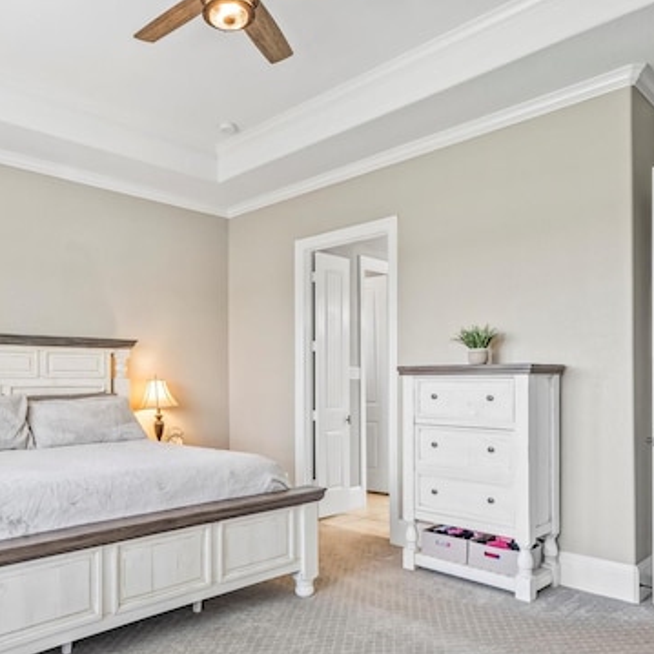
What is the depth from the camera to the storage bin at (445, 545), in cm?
368.0
